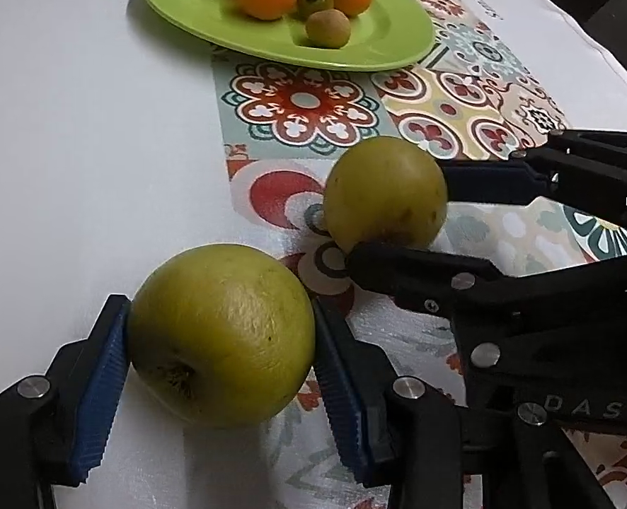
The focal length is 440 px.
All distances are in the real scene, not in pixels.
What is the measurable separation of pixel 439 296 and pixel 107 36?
0.796 feet

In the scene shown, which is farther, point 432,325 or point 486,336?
point 432,325

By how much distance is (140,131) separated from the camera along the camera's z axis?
0.617 ft

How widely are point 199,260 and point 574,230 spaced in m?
0.23

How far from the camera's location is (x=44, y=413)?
0.212 feet

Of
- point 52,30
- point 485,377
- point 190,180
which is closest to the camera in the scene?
point 485,377

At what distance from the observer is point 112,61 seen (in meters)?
0.21

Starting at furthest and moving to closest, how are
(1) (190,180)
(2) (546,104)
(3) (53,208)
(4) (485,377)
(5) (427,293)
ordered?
(2) (546,104), (1) (190,180), (3) (53,208), (5) (427,293), (4) (485,377)

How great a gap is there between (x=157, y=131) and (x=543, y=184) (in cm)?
17.2

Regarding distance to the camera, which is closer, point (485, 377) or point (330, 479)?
point (485, 377)

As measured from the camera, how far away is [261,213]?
0.590 feet

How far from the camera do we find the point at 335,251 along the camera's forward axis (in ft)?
0.59

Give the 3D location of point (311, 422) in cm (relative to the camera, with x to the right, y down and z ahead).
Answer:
(0.1, 5.6, 14.0)

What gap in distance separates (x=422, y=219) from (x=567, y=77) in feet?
1.18

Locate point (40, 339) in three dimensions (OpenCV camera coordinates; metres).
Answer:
(-0.091, 0.032, 0.126)

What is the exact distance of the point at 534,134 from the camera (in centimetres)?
27.7

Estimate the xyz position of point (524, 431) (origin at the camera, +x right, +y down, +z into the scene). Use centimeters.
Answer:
(4.0, 3.3, 7.0)

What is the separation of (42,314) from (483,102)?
293 mm

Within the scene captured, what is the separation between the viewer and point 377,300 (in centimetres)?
17.2

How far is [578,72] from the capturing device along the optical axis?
39.4 cm

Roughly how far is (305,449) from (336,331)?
0.06 meters

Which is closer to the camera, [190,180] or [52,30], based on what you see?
[190,180]

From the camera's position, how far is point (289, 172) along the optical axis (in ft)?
0.64
